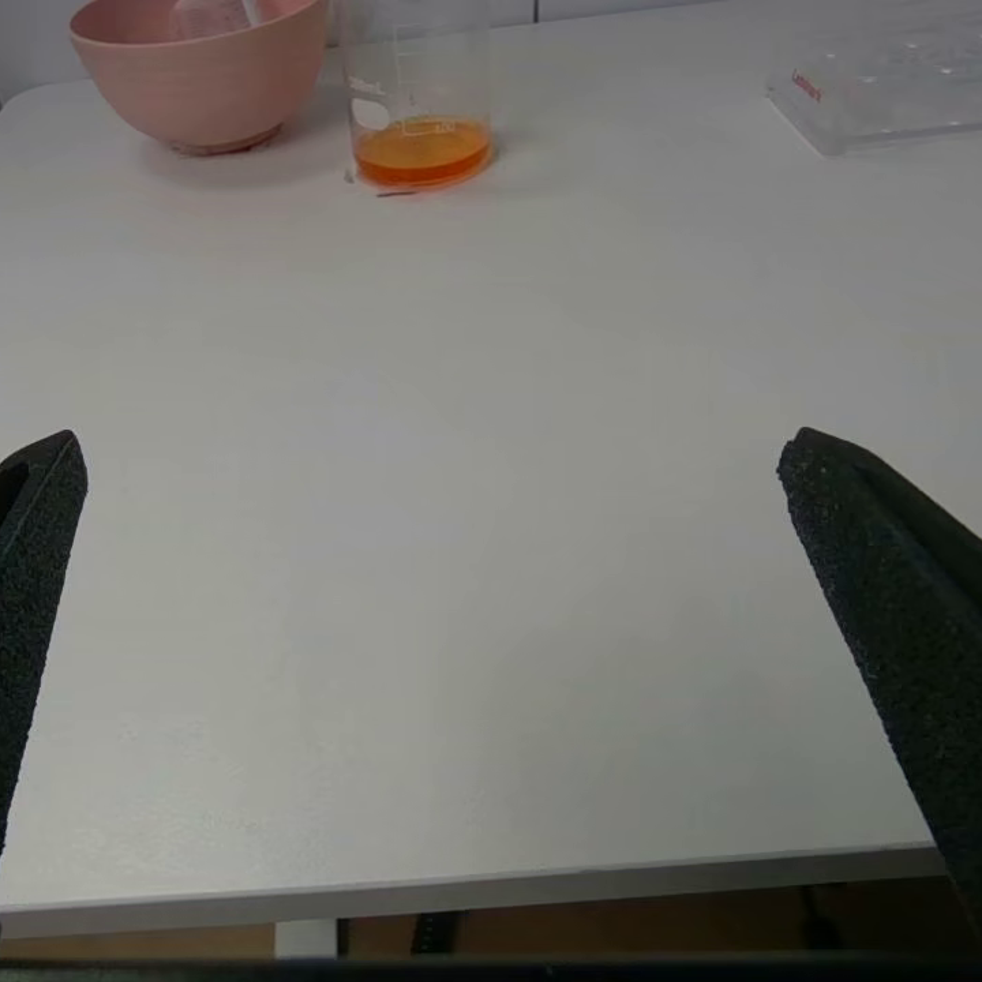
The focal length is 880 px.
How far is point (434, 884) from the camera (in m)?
0.207
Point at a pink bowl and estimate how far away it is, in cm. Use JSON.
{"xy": [210, 90], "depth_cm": 46.7}
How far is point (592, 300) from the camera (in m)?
0.361
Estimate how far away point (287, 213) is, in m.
0.439
